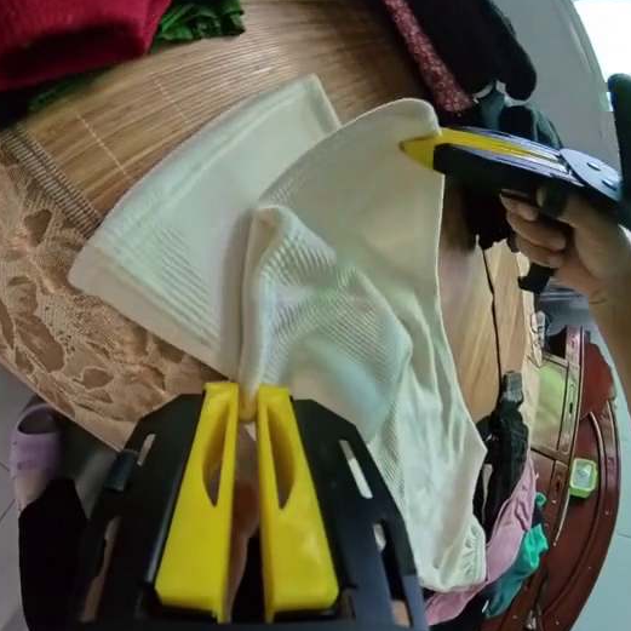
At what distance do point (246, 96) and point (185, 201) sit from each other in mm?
136

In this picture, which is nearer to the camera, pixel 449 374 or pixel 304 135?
pixel 304 135

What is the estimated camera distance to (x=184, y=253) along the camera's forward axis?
21.5cm

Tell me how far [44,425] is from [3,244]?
22.28 inches

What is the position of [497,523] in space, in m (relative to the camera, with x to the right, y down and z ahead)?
(0.580, 0.574, 0.837)

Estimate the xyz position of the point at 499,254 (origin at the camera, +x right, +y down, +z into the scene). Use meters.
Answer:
(0.566, -0.204, 1.001)

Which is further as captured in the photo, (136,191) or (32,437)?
(32,437)

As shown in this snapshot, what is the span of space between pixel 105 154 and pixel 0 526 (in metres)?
0.81

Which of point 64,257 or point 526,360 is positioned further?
point 526,360

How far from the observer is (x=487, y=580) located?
2.384ft

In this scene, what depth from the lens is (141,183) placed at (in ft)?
0.62

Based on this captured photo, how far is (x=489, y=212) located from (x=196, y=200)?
2.214ft

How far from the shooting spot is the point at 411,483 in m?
0.47

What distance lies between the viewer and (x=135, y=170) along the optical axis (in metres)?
0.20

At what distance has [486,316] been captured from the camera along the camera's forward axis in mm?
866

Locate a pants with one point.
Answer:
(337,285)

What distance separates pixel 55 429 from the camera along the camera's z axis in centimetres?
52.9

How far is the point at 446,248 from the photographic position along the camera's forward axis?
2.041ft
